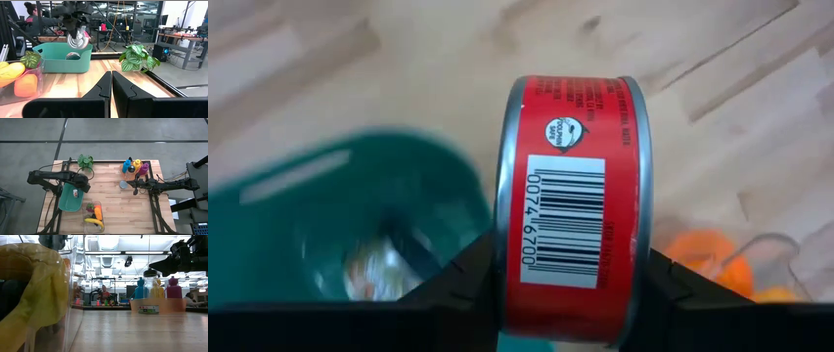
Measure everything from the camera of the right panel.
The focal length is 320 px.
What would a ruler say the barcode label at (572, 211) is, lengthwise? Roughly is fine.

0.03m.

